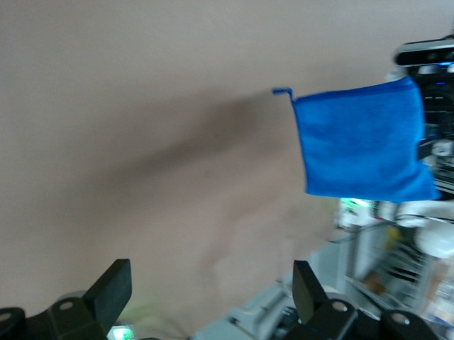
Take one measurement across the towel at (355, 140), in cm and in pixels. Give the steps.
True size ≈ 17.1 cm
Edge pixels: (351, 89), (361, 198)
Size in the image = √((361 − 351)² + (198 − 89)²) = 109 px
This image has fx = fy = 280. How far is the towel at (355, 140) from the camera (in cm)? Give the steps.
Distance = focal length × true size ÷ size in the image = 280 × 17.1 ÷ 109 = 43.9 cm
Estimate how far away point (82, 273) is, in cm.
56.9
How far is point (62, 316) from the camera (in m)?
0.098
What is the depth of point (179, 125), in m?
0.605
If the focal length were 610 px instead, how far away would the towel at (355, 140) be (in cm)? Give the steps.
Distance = focal length × true size ÷ size in the image = 610 × 17.1 ÷ 109 = 95.7 cm
